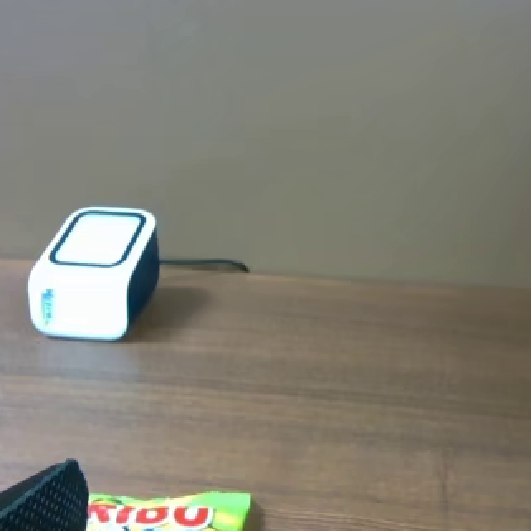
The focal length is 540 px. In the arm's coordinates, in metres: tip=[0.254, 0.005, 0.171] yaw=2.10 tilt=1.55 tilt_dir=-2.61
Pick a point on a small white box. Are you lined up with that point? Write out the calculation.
Small white box: pixel (95, 273)
Spot straight below the gripper: below the picture
Gap right in the picture: about -0.216 m
Gap up in the picture: about 0.359 m
Picture right, in the arm's axes = (cos(yaw), sin(yaw)) = (cos(2.10), sin(2.10)) = (-0.505, 0.863)
Picture up, in the arm's axes = (-sin(yaw), cos(yaw)) = (-0.863, -0.505)
Move = gap right * picture right + gap up * picture up = -0.216 * (-0.505, 0.863) + 0.359 * (-0.863, -0.505) = (-0.201, -0.368) m
Goal = tip + move = (0.254, 0.005) + (-0.201, -0.368) = (0.053, -0.363) m
Length of the move = sqrt((-0.201)^2 + (-0.368)^2) = 0.419 m
Lined up (within 0.02 m)? 0.419 >= 0.02, so no
